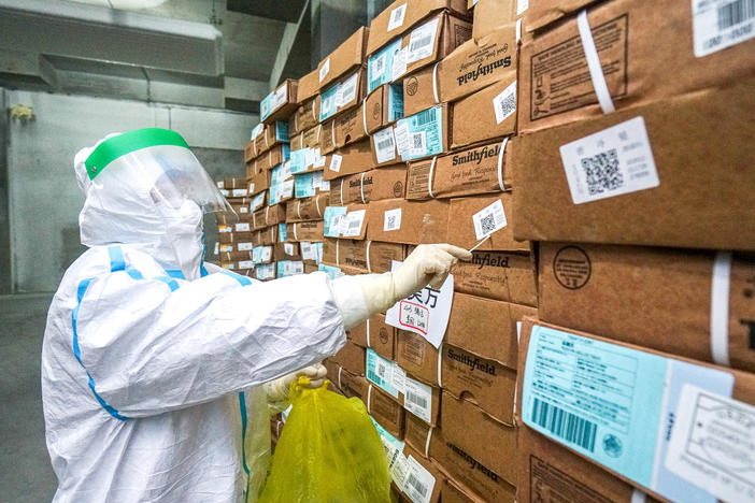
Prompt: In terms of depth, which comes first from the camera: the white latex glove at x=395, y=282 or the packing tape strip at x=721, y=307?
Response: packing tape strip

Prompt: will need to grip the packing tape strip at x=721, y=307, how wide is it
Give it in millimeters. Roughly is fine. Number only.
Response: 17

Prompt: i need the depth for the white shipping label at x=610, y=162
Give it in millimeters. Roughly is fine. Number only.
Response: 527

Prompt: Tell me the width of the white shipping label at x=610, y=162 in the real world. Give it in millimeters. Roughly is fine. Number only.
Response: 97

Prompt: Okay, and how long is the packing tape strip at x=721, y=307 (millimeters)? Roughly is fine. Number only.
Response: 110

